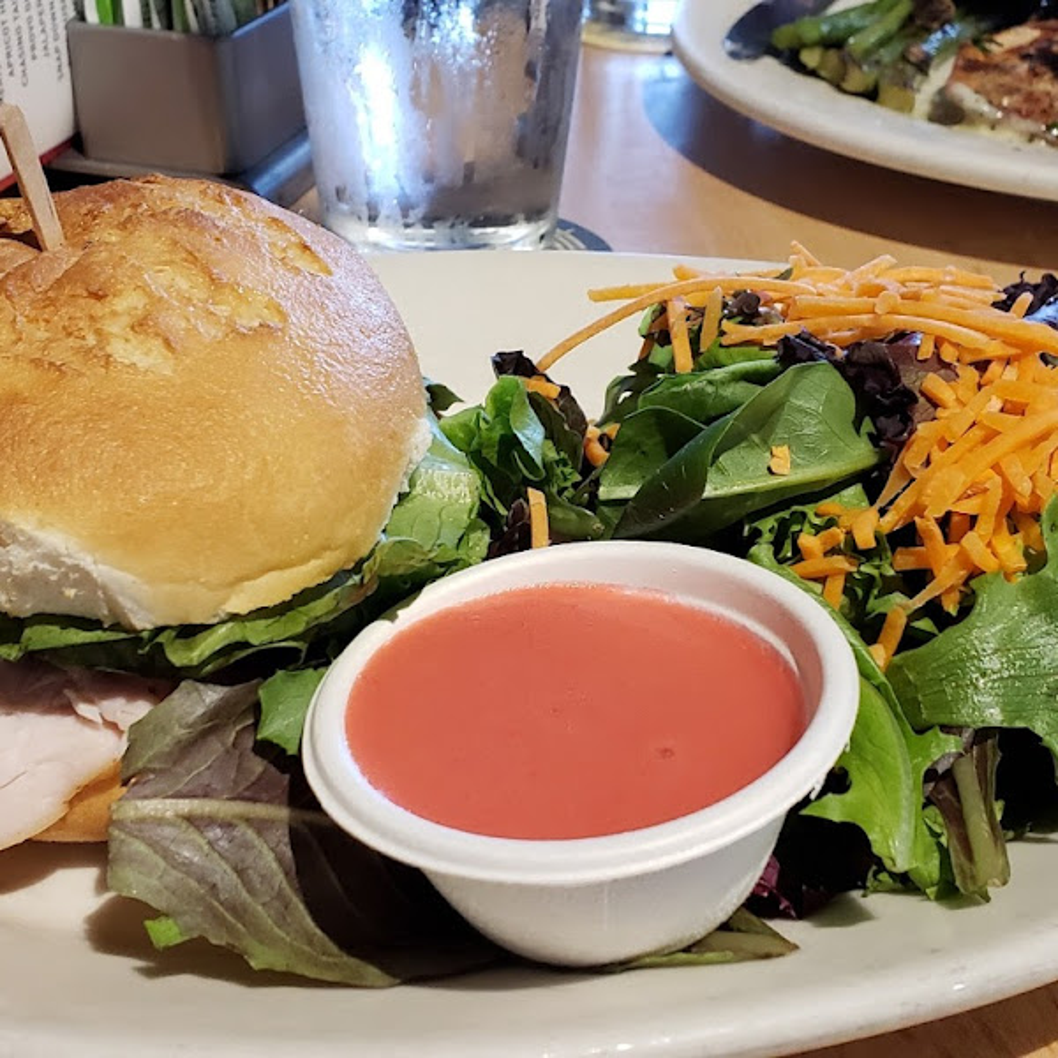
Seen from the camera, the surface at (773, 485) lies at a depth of 29.3 cm.
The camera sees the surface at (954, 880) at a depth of 25.0 cm.
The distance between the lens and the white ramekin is 22.3 cm.
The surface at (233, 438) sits 26.8 cm from the camera.
